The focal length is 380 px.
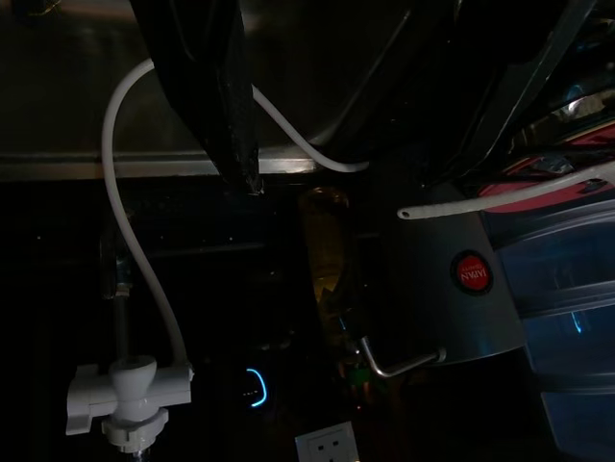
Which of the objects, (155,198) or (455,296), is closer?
(455,296)

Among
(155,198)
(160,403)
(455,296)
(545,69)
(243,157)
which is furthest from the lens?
(155,198)

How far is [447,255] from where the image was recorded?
404 mm

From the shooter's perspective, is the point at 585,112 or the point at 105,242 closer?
the point at 585,112

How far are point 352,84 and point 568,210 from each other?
0.353m

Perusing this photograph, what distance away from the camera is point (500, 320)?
0.392 meters

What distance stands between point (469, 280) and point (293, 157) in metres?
0.250

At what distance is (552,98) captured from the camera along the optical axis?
317mm

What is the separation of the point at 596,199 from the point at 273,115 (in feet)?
1.455

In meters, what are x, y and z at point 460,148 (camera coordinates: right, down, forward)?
(0.034, -0.020, 0.083)

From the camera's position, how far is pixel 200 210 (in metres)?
0.512

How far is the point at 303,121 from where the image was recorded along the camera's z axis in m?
0.458

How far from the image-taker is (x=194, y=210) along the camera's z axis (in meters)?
0.509

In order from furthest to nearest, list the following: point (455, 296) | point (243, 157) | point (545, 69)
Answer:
1. point (455, 296)
2. point (243, 157)
3. point (545, 69)

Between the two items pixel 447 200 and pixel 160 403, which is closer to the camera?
pixel 160 403

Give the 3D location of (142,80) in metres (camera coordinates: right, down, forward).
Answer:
(-0.194, -0.191, 0.445)

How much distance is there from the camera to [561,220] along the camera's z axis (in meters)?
0.510

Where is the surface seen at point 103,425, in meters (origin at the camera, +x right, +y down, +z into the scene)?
(-0.148, 0.134, 0.274)

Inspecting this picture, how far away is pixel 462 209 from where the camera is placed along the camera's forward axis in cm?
39.9

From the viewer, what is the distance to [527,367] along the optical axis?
0.513 meters

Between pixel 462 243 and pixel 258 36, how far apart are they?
0.356 m

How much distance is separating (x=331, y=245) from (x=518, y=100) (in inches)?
18.20

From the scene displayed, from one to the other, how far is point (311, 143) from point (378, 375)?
28.1 centimetres
